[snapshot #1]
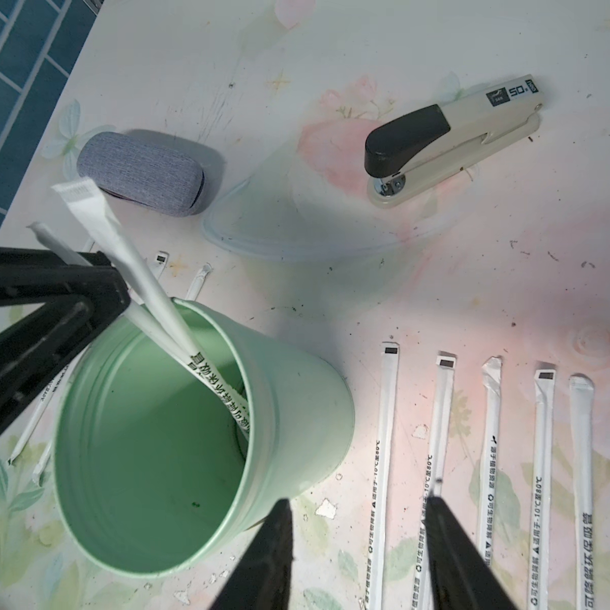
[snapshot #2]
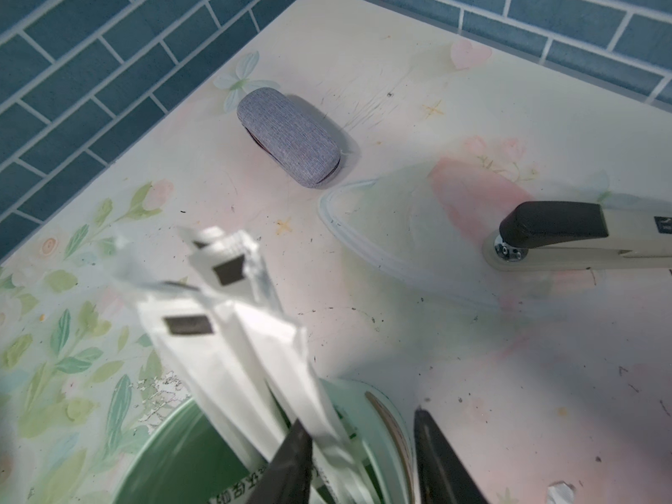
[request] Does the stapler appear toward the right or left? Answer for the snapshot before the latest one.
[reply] right
